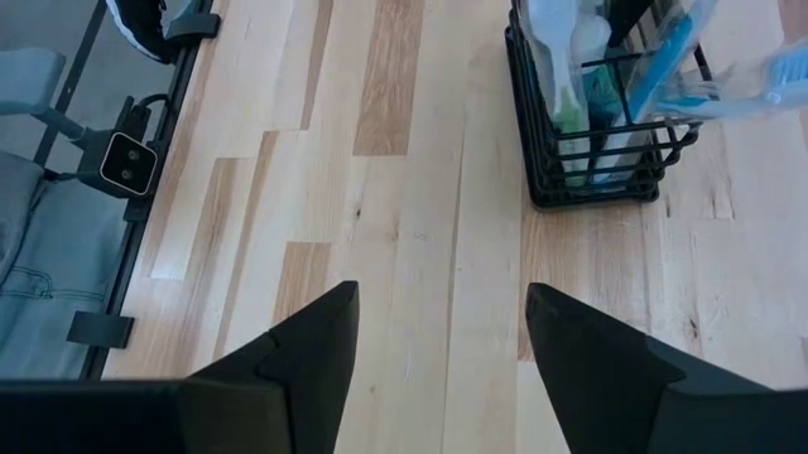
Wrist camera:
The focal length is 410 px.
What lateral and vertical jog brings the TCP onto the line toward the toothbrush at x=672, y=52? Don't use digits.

right by eleven centimetres and up by seven centimetres

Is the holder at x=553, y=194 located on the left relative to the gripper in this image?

no

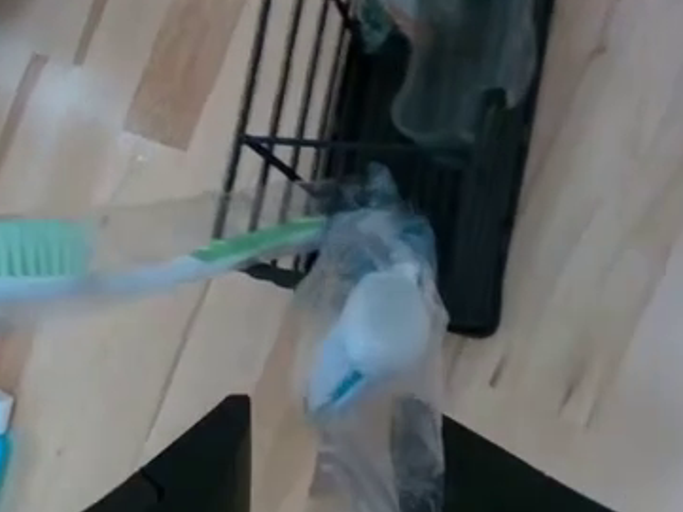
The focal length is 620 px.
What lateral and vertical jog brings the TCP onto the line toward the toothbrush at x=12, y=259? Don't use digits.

left by six centimetres and up by three centimetres

